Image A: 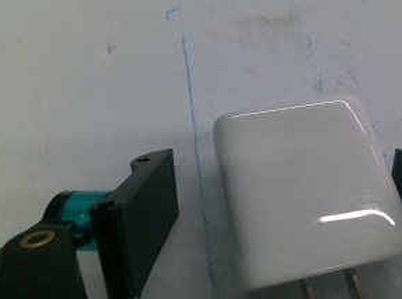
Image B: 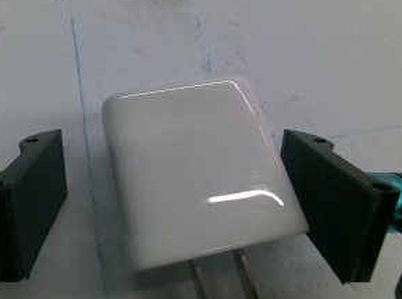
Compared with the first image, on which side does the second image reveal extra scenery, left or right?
Right.
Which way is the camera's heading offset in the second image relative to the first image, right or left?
Right.
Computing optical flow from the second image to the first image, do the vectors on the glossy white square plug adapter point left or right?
Right.
